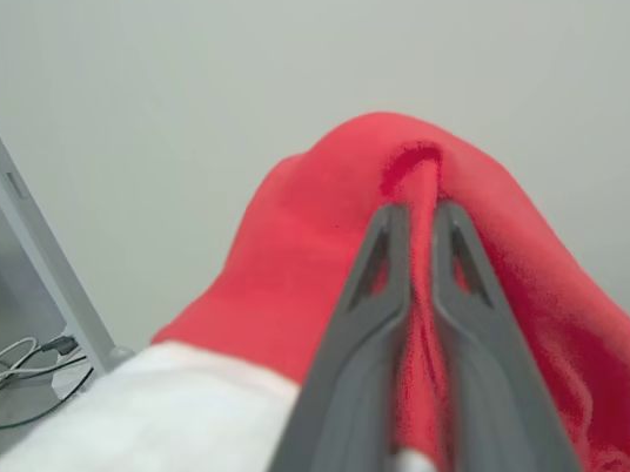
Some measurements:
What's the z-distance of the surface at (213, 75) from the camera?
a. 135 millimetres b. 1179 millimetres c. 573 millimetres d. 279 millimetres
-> c.
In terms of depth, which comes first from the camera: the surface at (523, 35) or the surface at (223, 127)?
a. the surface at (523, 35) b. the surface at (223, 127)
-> a.
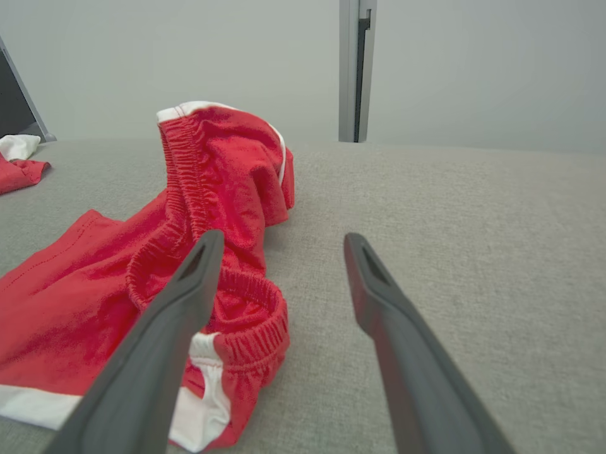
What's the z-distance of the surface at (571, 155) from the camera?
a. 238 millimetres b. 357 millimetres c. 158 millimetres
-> b.
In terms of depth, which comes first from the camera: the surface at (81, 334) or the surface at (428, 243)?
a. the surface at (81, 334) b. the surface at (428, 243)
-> a.
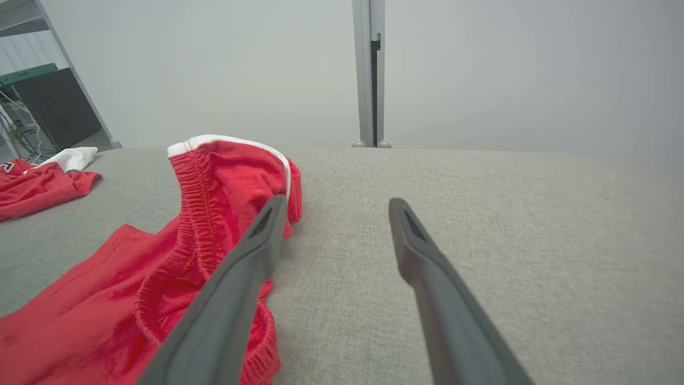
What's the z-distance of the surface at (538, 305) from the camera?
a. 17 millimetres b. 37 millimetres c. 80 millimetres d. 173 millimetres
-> d.
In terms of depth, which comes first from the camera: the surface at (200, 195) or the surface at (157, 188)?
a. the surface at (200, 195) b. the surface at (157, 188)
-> a.
